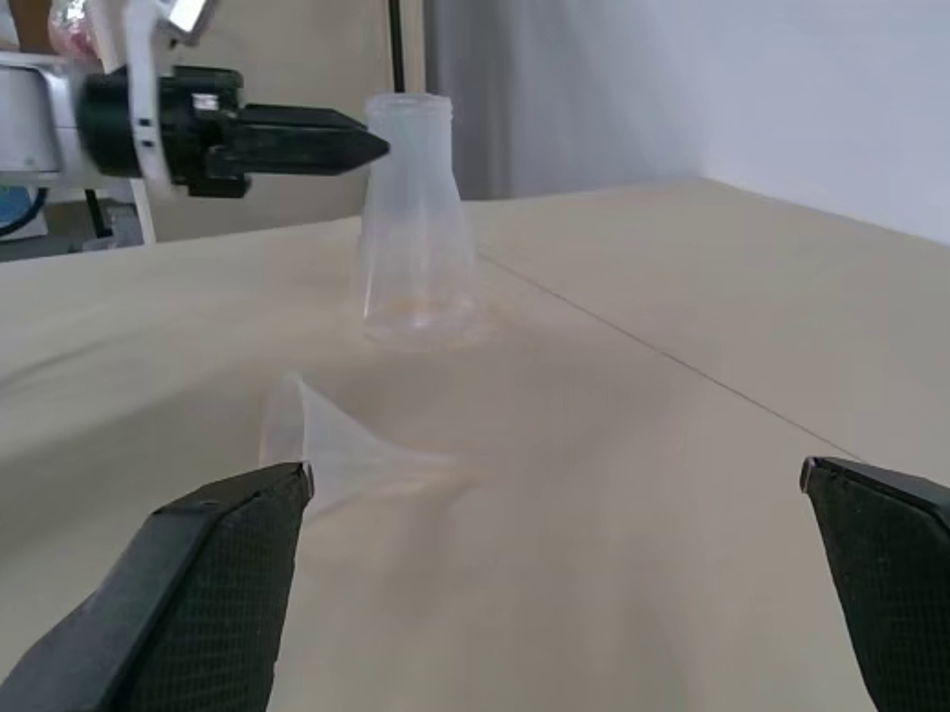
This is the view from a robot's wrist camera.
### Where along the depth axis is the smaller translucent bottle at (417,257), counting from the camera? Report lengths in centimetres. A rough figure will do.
41 centimetres.

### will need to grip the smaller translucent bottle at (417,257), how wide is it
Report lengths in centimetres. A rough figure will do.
6 centimetres.

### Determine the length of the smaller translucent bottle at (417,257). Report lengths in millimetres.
139 millimetres.

